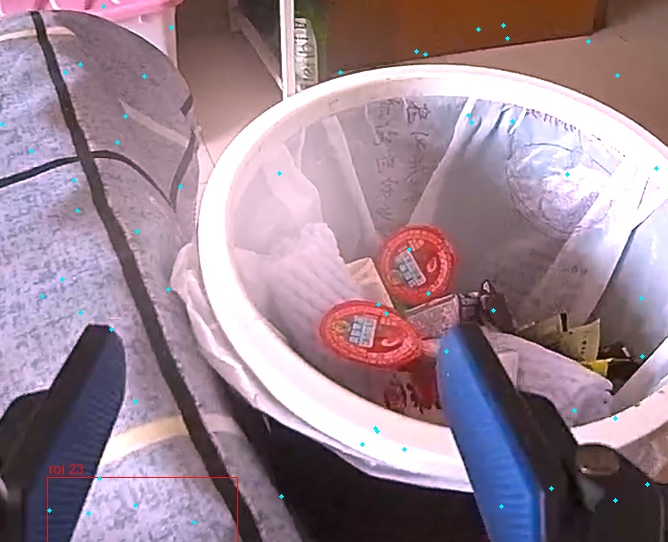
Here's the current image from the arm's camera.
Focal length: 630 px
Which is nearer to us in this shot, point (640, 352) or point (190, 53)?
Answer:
Point (640, 352) sits closer.
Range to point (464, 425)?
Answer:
Close to 10.8 cm.
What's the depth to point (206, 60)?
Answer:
About 131.2 cm.
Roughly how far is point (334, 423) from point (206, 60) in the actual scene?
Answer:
I'd say 126.1 cm.
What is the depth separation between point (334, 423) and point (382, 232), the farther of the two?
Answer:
Around 21.0 cm, I think.
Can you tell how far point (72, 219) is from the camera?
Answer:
Roughly 24.8 cm from the viewpoint.
